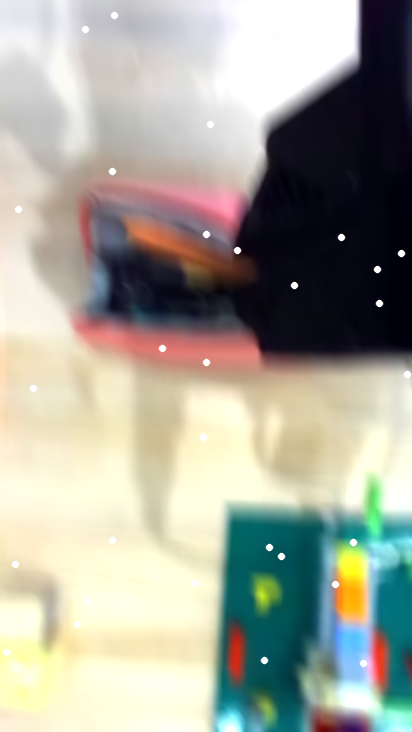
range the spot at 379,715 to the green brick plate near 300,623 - 85 millimeters.
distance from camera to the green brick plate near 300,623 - 298 millimeters.
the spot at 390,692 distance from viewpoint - 298 millimeters.
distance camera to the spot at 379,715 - 296 millimeters.
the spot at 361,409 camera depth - 307 millimeters.
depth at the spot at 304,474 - 305 millimeters.
